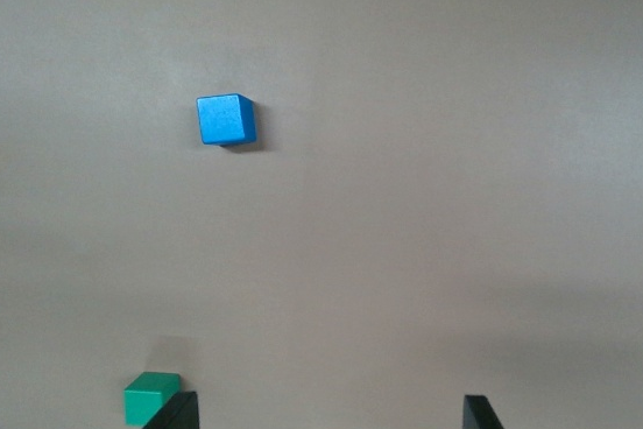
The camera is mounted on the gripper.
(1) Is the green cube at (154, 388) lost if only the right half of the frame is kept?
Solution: yes
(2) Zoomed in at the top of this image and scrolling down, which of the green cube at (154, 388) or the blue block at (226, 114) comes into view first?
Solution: the blue block
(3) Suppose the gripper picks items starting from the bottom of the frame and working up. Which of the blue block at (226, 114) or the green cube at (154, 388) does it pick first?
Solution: the green cube
